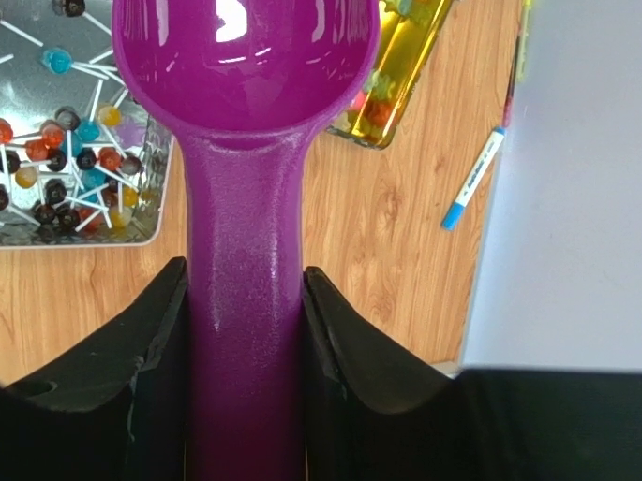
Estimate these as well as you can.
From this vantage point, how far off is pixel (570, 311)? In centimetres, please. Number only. 69.2
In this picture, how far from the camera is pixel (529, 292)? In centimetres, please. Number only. 72.6
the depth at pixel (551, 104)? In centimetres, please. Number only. 66.2
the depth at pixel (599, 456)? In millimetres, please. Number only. 37
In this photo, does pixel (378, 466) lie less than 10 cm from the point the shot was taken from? yes
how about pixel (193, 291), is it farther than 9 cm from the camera yes
